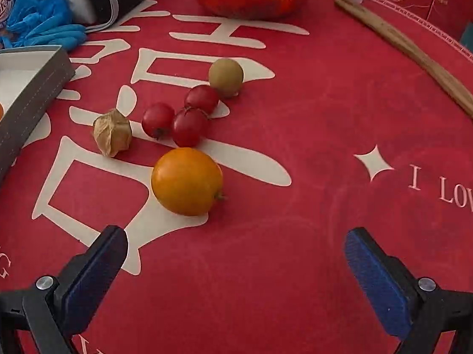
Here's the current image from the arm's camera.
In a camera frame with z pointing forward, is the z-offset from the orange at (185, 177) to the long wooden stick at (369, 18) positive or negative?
Positive.
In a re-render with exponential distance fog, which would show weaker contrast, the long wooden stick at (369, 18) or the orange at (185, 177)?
The long wooden stick.
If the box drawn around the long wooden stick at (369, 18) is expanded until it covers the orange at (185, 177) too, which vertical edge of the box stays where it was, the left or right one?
Right.
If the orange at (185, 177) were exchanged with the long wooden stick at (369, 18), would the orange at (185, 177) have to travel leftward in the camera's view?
No.
